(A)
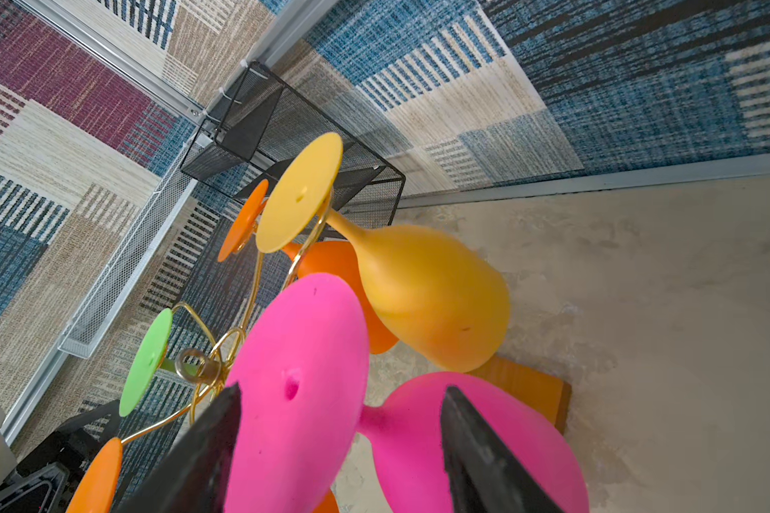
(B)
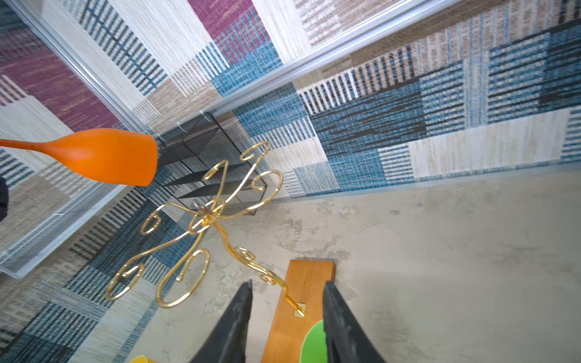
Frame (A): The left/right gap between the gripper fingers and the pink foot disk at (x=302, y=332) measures 13 millimetres to the left.
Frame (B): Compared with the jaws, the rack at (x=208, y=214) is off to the left.
